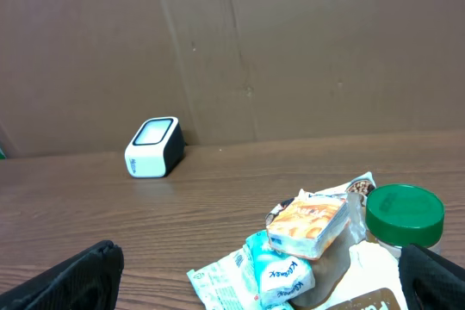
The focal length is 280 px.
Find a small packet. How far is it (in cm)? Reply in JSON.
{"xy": [284, 278], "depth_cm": 23.2}
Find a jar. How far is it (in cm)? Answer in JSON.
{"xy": [405, 207], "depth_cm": 24.8}
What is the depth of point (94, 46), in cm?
63.0
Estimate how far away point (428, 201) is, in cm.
25.0
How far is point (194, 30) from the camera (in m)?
0.569
